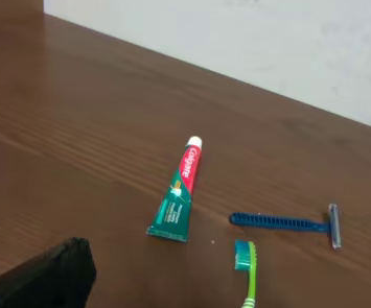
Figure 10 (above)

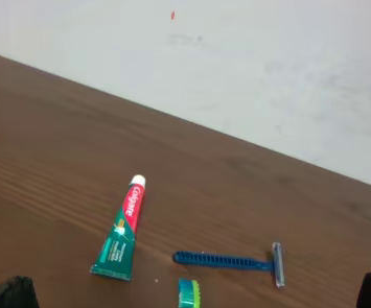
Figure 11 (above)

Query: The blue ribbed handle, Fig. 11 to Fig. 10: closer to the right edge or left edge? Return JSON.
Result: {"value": "right edge"}
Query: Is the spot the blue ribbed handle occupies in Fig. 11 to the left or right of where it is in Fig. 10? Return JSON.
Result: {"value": "left"}
